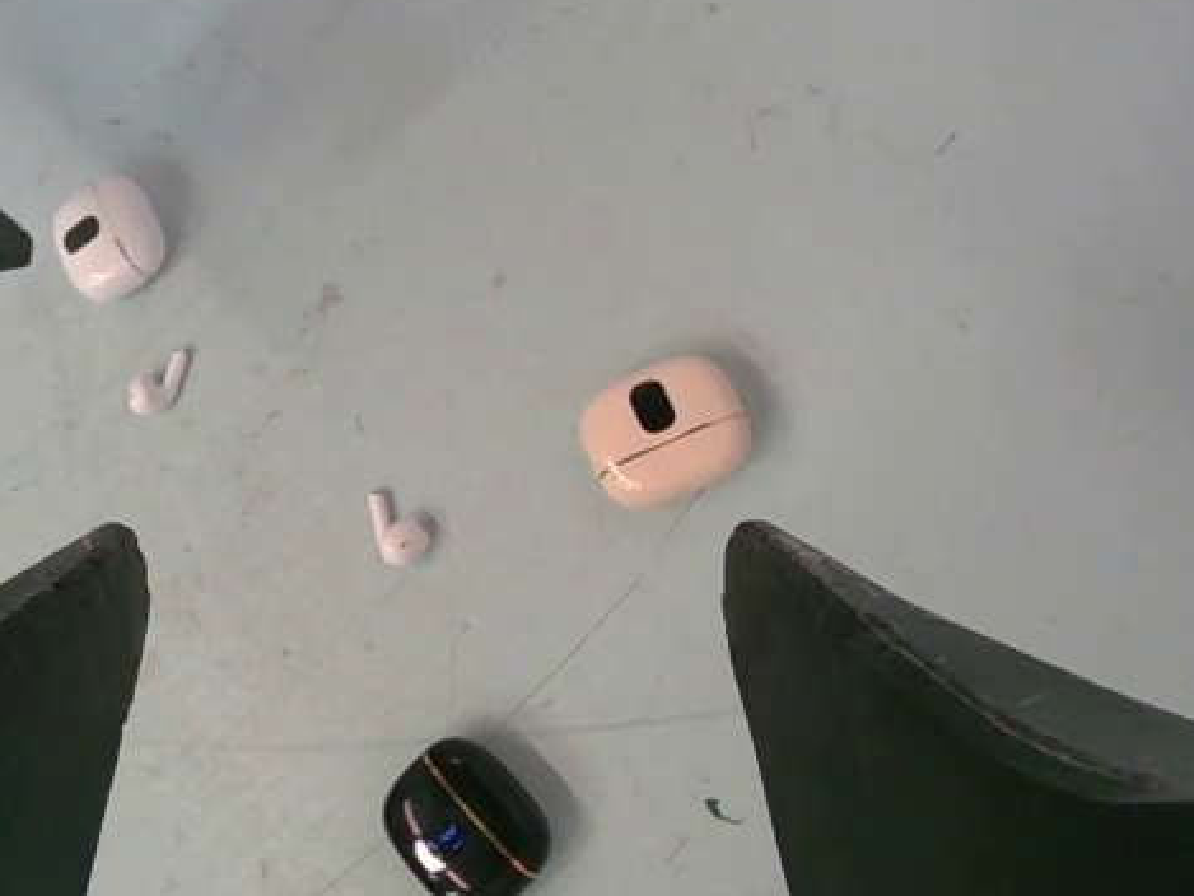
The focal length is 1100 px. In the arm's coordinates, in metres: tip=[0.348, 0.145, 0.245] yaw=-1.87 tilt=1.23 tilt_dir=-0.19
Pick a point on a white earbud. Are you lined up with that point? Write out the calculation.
White earbud: at (398, 535)
Spot straight below the gripper: (656, 684)
Offset right in the picture ~ -0.087 m
Offset up in the picture ~ 0.055 m
Picture right, in the arm's axes = (cos(yaw), sin(yaw)) = (cos(-1.87), sin(-1.87)) = (-0.295, -0.956)
Picture up, in the arm's axes = (-sin(yaw), cos(yaw)) = (0.956, -0.295)
Move = offset right * picture right + offset up * picture up = -0.087 * (-0.295, -0.956) + 0.055 * (0.956, -0.295) = (0.078, 0.067) m
Goal = tip + move = (0.348, 0.145) + (0.078, 0.067) = (0.426, 0.212) m
Length of the move = sqrt(0.078**2 + 0.067**2) = 0.103 m
Lined up (within 0.02 m)? 0.103 >= 0.02, so no
